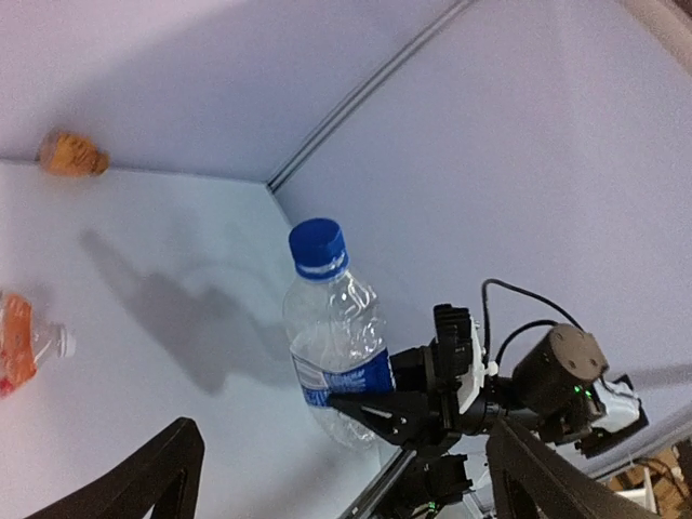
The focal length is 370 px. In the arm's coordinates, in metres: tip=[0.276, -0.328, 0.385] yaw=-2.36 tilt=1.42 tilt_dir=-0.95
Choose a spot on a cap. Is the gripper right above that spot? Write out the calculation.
Cap: at (318, 248)
Where the gripper would land: (76, 501)
Offset right in the picture ~ 0.003 m
Offset up in the picture ~ 0.114 m
Picture right, in the arm's axes = (cos(yaw), sin(yaw)) = (cos(-2.36), sin(-2.36)) = (-0.710, -0.704)
Picture up, in the arm's axes = (-sin(yaw), cos(yaw)) = (0.704, -0.710)
Move = offset right * picture right + offset up * picture up = 0.003 * (-0.710, -0.704) + 0.114 * (0.704, -0.710) = (0.078, -0.083) m
Goal = tip + move = (0.276, -0.328) + (0.078, -0.083) = (0.354, -0.411) m
Length of the move = sqrt(0.078**2 + (-0.083)**2) = 0.114 m
Lined up (within 0.02 m)? 0.114 >= 0.02, so no
